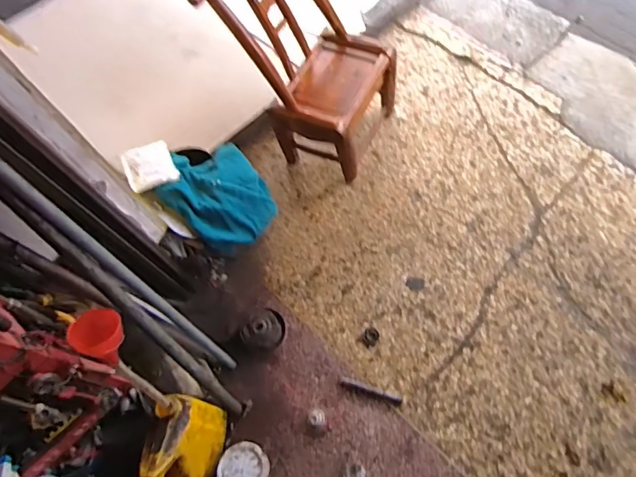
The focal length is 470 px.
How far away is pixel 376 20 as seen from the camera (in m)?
1.995

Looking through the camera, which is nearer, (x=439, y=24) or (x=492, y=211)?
(x=492, y=211)

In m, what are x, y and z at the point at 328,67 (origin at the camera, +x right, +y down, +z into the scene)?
(0.046, -0.623, 1.673)

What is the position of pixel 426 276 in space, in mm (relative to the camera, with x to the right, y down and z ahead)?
(375, 125, 1562)

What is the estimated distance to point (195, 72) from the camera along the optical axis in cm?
196.5

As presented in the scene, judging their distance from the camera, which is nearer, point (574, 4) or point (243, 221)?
point (243, 221)

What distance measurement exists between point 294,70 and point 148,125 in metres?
0.593

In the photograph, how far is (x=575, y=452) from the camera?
4.325 feet

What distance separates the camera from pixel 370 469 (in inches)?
53.15

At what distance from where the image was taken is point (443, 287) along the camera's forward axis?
1547 mm

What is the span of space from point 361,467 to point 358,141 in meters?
1.113

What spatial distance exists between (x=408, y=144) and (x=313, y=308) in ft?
2.407

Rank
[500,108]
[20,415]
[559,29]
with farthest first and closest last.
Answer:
[559,29] → [500,108] → [20,415]

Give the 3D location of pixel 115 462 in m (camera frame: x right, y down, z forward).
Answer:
(-0.516, 0.579, 1.320)

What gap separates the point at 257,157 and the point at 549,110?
3.933ft

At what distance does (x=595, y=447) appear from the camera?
1.325m

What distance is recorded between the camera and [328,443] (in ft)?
4.548

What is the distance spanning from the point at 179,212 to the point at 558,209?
4.279 ft

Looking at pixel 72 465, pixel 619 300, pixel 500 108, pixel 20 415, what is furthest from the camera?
pixel 500 108

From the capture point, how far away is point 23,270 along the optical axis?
41.40 inches

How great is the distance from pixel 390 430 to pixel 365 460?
107 mm

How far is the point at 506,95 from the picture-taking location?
6.102 ft
